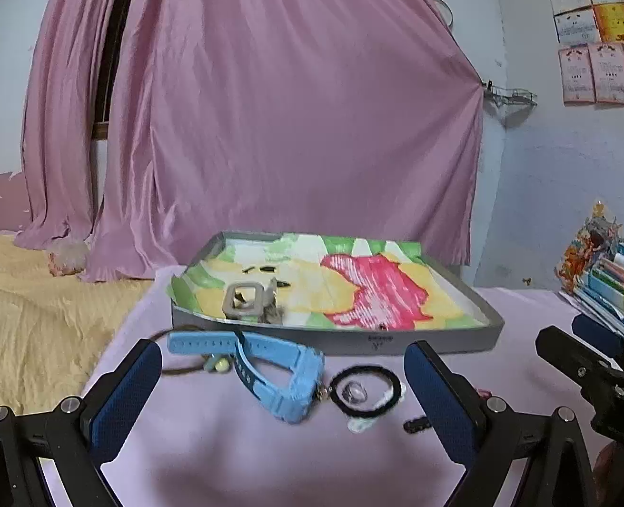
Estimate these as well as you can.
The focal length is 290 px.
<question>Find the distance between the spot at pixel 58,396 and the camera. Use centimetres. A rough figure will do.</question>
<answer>33 cm</answer>
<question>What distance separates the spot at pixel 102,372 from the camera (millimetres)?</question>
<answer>173 mm</answer>
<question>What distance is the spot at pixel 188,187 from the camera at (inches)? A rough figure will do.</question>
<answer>37 in</answer>
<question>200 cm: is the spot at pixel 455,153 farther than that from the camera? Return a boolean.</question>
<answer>False</answer>
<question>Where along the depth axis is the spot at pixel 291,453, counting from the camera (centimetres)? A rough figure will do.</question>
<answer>15 cm</answer>
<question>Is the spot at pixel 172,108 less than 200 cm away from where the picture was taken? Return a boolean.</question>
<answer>True</answer>
